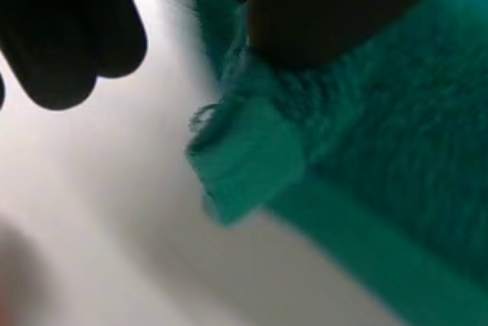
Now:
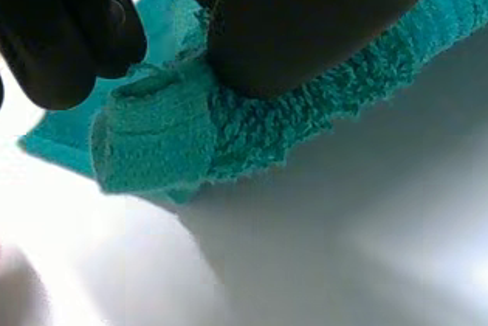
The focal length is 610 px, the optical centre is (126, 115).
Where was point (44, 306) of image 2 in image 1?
[49, 275]
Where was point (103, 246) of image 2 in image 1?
[104, 208]
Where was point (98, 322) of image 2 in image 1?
[119, 300]
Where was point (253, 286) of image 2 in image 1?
[301, 252]
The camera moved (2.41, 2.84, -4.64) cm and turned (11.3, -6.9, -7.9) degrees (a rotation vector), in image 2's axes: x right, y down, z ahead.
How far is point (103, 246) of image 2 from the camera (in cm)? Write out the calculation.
In image 1: (104, 208)
Lens distortion: small
Corrected for the turn = (104, 208) rotated by (-11.3, 6.9, 7.9) degrees = (156, 338)
Disparity in y = 338 - 246 = 92 px
Pixels from centre = 338 - 115 = 223 px
Depth = (focal length × move down - pixels from centre × move ahead) / disparity = (610 × 2.84 - 223 × (-4.64)) / 92 = (1732.4 - (-1034.72)) / 92 = 2767.12 / 92 = 30.1 cm
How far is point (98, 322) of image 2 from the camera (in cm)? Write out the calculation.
In image 1: (119, 300)
Lens distortion: small
Corrected for the turn = (119, 300) rotated by (-11.3, 6.9, 7.9) degrees = (159, 445)
Disparity in y = 445 - 322 = 123 px
Pixels from centre = 445 - 115 = 330 px
Depth = (focal length × move down - pixels from centre × move ahead) / disparity = (610 × 2.84 - 330 × (-4.64)) / 123 = (1732.4 - (-1531.2)) / 123 = 3263.6 / 123 = 26.5 cm
